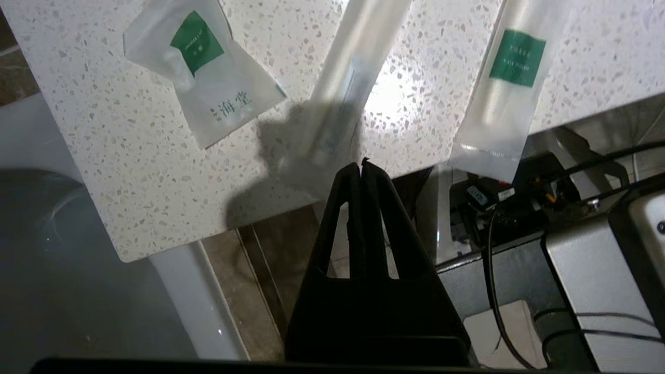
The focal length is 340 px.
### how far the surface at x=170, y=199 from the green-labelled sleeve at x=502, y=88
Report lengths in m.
0.235 m

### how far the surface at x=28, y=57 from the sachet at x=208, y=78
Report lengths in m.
0.140 m

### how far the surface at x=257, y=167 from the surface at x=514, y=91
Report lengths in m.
0.172 m

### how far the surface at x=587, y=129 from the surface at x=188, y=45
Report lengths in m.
1.155 m

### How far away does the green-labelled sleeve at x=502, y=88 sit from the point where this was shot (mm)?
205 mm

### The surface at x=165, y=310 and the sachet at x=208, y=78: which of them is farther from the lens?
The surface at x=165, y=310

